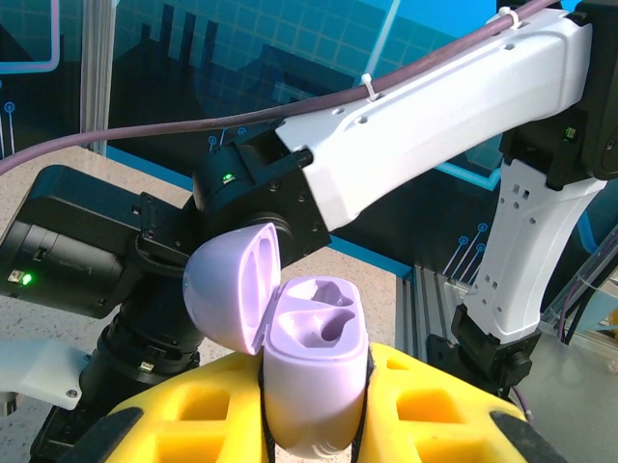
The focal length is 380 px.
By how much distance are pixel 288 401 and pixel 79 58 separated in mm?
838

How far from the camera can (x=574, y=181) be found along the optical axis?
275mm

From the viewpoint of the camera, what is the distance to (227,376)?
0.078 meters

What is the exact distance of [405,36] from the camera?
61.0 centimetres

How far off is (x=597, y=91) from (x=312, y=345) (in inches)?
9.65

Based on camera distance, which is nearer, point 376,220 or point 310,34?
point 310,34

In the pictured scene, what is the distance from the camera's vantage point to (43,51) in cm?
62.6

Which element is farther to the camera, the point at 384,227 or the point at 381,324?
the point at 384,227

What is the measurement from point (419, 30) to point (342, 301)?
63.9 cm

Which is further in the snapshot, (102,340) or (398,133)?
(102,340)

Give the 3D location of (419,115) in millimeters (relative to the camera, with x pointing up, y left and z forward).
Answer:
(64, -61, 206)

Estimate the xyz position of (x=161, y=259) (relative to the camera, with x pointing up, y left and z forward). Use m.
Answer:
(-0.015, 0.078, 0.198)

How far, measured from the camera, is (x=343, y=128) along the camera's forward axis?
200mm

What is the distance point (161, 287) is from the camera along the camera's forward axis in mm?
213

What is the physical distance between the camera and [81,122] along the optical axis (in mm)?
763

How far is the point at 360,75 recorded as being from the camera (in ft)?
2.133

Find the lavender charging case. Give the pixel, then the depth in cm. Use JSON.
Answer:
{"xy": [314, 371], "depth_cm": 6.9}

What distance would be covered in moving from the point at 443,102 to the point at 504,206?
16.9 centimetres
